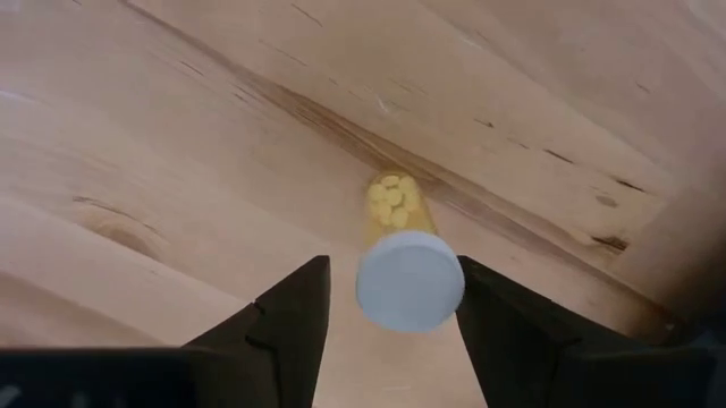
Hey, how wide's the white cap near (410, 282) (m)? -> 0.025m
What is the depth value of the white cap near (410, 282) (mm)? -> 87mm
